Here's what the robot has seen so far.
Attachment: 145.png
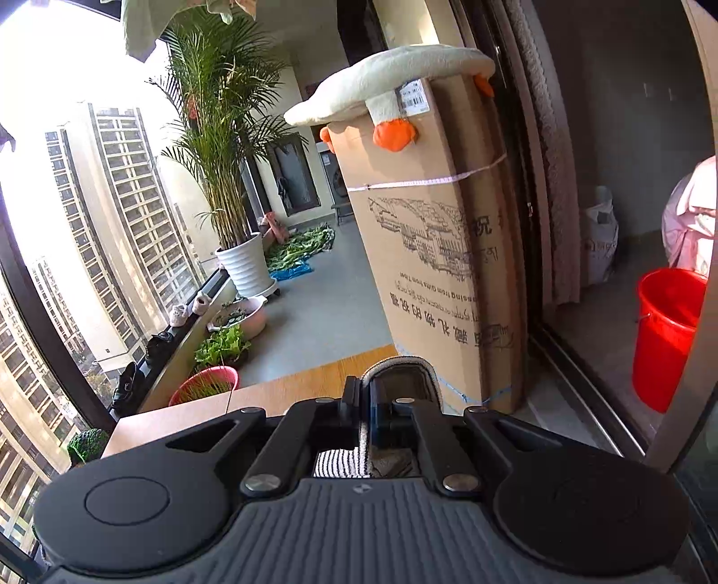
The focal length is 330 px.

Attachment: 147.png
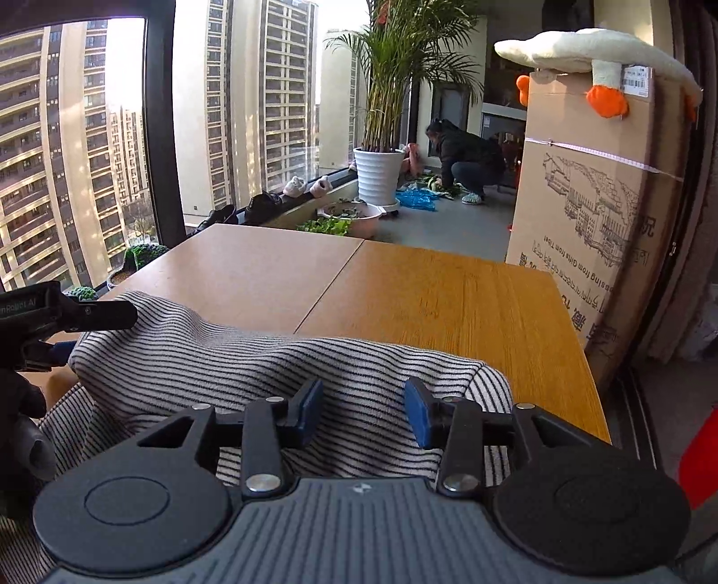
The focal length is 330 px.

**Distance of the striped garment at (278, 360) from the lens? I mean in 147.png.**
15.1 centimetres

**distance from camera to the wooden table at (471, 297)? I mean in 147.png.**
34.5 centimetres

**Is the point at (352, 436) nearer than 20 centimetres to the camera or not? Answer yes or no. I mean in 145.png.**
Yes

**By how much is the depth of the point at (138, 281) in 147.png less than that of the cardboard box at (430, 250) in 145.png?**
37.5 centimetres

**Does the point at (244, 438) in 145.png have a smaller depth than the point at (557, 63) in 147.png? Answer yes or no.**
Yes

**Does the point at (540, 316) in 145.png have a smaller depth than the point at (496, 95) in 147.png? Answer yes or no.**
Yes

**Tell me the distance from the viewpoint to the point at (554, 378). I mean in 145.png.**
91.5 centimetres

